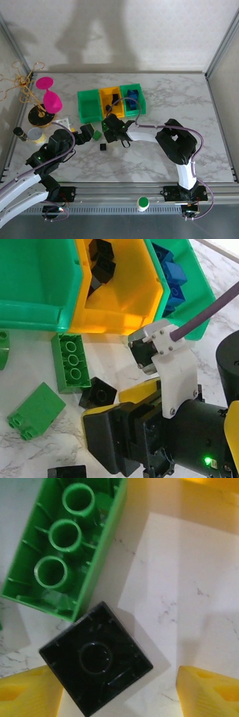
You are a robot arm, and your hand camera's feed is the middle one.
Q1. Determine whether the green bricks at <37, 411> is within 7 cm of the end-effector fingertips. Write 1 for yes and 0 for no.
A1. 0

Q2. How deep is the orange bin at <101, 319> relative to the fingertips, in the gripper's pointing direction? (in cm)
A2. Approx. 21.9 cm.

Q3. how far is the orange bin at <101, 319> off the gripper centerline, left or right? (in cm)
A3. 1.3 cm right, more or less.

